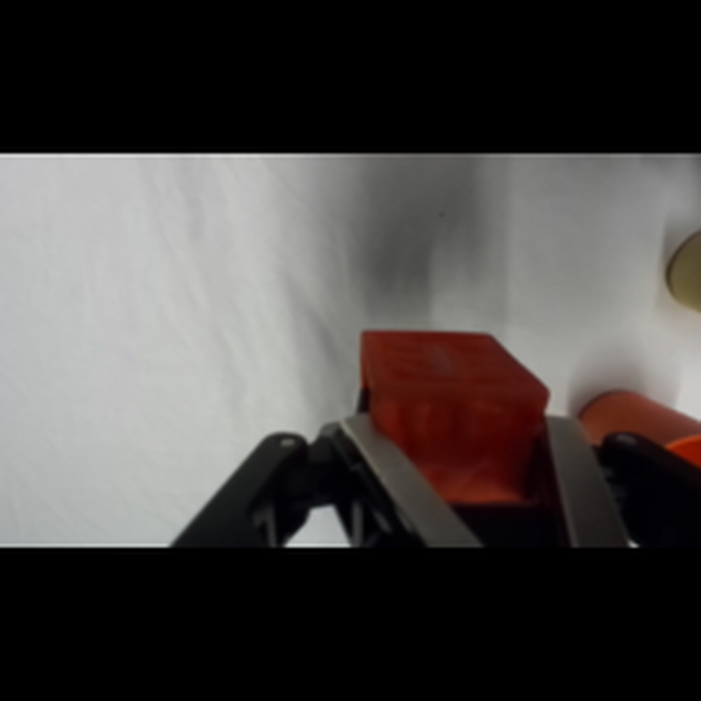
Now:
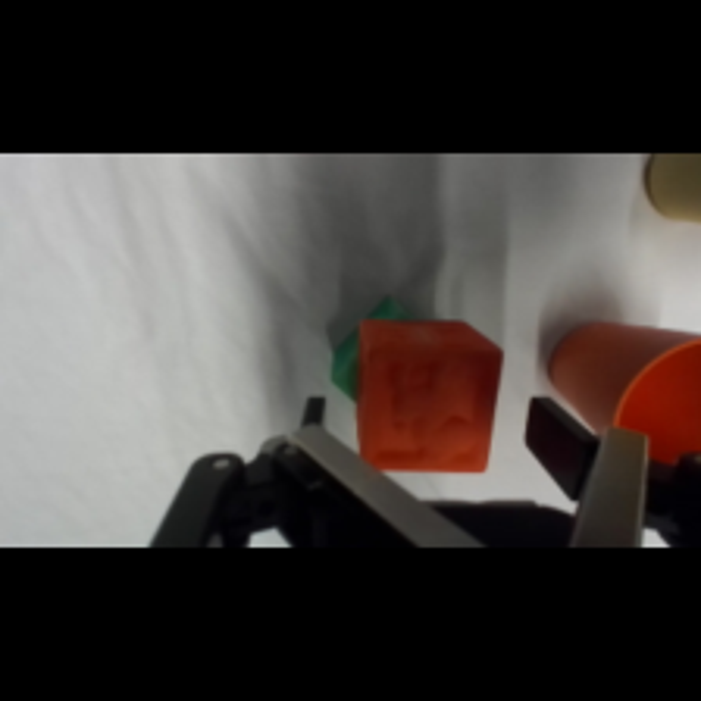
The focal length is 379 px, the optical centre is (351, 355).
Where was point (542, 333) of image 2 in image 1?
[571, 397]
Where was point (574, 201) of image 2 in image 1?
[602, 294]
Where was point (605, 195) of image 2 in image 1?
[630, 289]
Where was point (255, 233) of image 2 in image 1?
[332, 320]
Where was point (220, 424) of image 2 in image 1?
hidden
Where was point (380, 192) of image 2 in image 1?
[435, 289]
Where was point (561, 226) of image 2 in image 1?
[590, 314]
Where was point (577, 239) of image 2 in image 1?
[604, 324]
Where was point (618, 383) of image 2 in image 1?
hidden
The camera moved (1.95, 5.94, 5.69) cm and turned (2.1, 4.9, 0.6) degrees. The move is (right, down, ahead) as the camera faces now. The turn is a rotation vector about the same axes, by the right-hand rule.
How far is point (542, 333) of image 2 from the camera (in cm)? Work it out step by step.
Same point in image 1: (571, 397)
Lens distortion: small
With the camera's turn undone = (571, 397) rotated by (-2.1, -4.9, -0.6) degrees = (531, 407)
Disparity in y = 407 - 333 = 74 px
Pixels from centre = 407 - 355 = 52 px
Depth = (focal length * move down - pixels from centre * move ahead) / disparity = (379 * 5.94 - 52 * 5.69) / 74 = (2251.26 - 295.88) / 74 = 1955.38 / 74 = 26.4 cm
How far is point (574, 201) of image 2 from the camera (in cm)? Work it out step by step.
Same point in image 1: (602, 294)
Lens distortion: small
With the camera's turn undone = (602, 294) rotated by (-2.1, -4.9, -0.6) degrees = (556, 309)
Disparity in y = 309 - 201 = 108 px
Pixels from centre = 309 - 355 = -46 px
Depth = (focal length * move down - pixels from centre * move ahead) / disparity = (379 * 5.94 - (-46) * 5.69) / 108 = (2251.26 - (-261.74)) / 108 = 2513 / 108 = 23.3 cm
